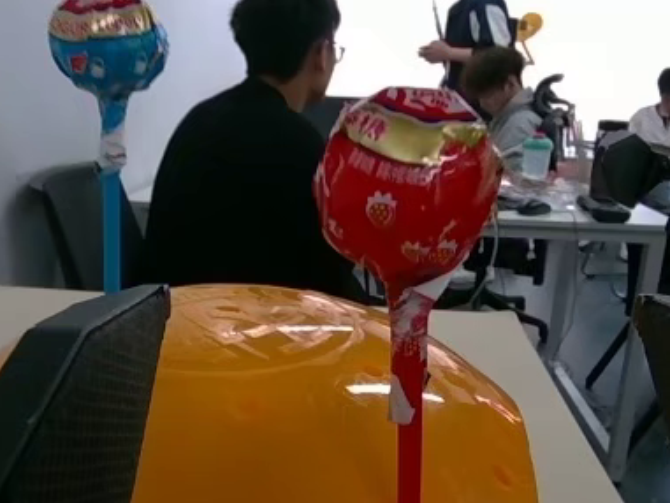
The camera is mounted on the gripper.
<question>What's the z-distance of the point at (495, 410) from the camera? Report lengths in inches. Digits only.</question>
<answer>7.2</answer>
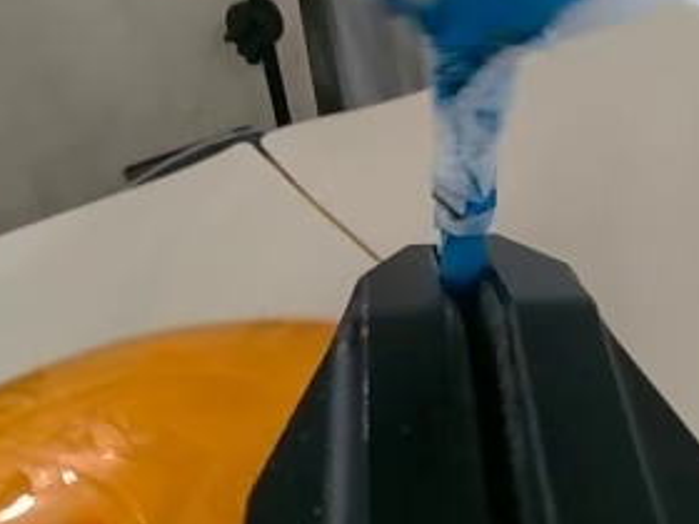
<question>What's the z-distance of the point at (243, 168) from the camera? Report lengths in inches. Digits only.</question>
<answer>27.0</answer>
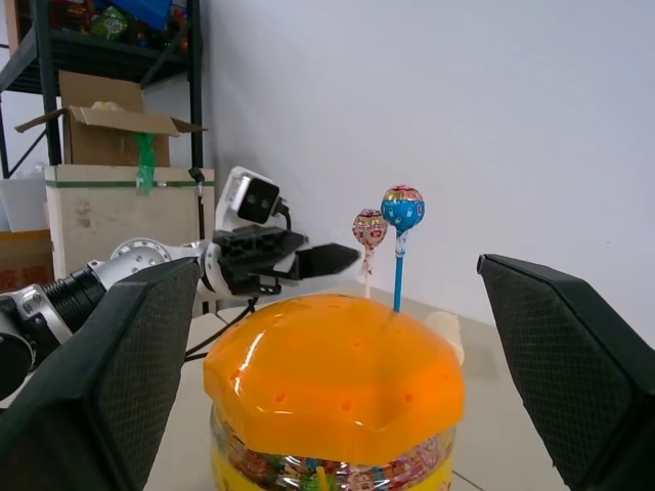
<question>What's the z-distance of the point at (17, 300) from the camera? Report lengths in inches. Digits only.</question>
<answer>12.6</answer>
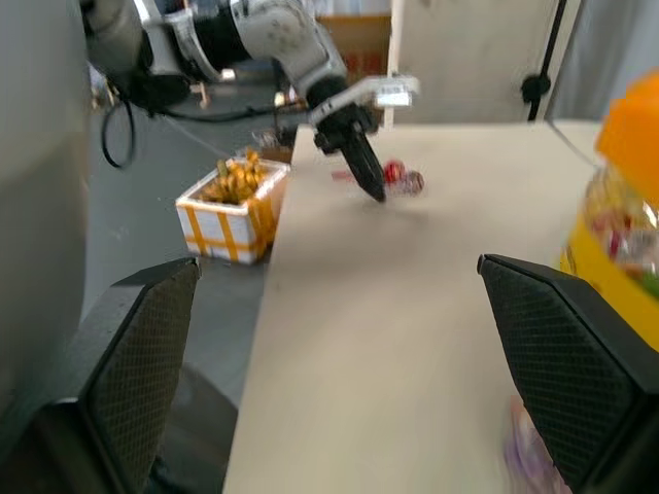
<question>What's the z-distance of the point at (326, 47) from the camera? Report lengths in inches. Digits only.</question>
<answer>15.4</answer>
